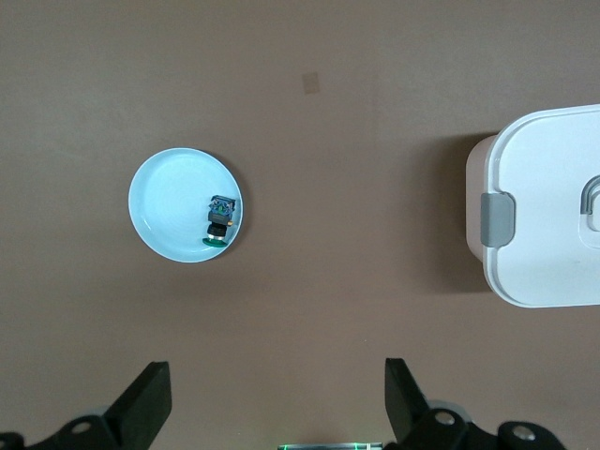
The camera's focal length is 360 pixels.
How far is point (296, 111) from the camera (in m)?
0.554
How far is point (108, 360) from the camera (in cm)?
66.0
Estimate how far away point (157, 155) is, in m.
0.560
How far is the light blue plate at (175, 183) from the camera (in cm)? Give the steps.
Actual size ≈ 18.3 cm
Edges: (185, 148), (185, 262)
Apparent size = 262 - 148 = 114 px
Depth = focal length · actual size / apparent size = 360 · 18.3 / 114 = 57.8 cm
